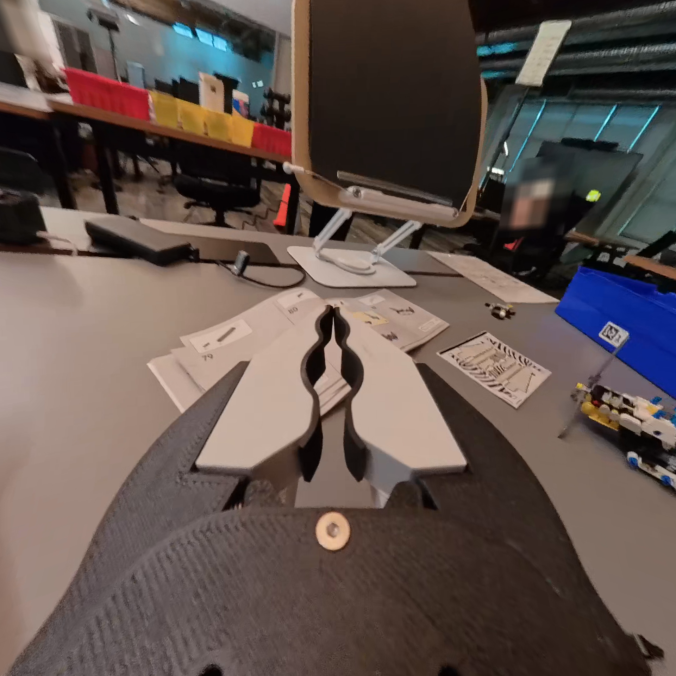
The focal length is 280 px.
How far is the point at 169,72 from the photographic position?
15.516ft

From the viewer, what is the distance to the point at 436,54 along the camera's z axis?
1.325ft

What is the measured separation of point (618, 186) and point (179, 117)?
20.670 feet

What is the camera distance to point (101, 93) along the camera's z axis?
1128mm

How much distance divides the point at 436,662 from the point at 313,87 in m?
0.435

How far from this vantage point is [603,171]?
4661 mm

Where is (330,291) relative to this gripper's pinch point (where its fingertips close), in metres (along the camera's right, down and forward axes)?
(-0.012, -0.058, 0.288)

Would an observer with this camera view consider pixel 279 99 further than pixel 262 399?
Yes

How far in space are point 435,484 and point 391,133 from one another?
1.468 feet

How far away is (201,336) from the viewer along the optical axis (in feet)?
0.873

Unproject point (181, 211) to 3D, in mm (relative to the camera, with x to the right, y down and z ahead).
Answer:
(-1532, -1233, 2770)

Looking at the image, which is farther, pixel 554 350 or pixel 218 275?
pixel 554 350

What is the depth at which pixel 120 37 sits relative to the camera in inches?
163.63

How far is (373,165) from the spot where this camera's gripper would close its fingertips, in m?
0.314

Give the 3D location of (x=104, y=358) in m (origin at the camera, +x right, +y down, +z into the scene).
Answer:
(-0.189, 0.017, 0.230)

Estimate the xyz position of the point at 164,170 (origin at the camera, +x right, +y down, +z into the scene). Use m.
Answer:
(-2.448, -2.354, 3.996)

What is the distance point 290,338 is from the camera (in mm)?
108

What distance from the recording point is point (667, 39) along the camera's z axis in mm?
3522

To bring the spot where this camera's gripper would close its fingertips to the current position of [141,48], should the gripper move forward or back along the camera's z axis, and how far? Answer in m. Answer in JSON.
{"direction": "forward", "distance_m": 4.310}

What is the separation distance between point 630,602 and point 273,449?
26.2 centimetres

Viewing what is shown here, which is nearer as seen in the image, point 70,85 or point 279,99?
point 70,85

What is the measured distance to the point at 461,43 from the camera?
0.427 metres

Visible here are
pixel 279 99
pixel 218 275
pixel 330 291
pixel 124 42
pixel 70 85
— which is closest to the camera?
pixel 218 275

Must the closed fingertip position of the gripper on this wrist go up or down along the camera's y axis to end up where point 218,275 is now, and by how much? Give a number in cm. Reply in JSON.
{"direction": "up", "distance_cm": 7.1}

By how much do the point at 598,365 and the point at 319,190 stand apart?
504 mm

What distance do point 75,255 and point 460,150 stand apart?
557 millimetres

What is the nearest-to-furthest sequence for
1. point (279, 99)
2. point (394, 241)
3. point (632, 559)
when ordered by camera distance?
1. point (632, 559)
2. point (394, 241)
3. point (279, 99)
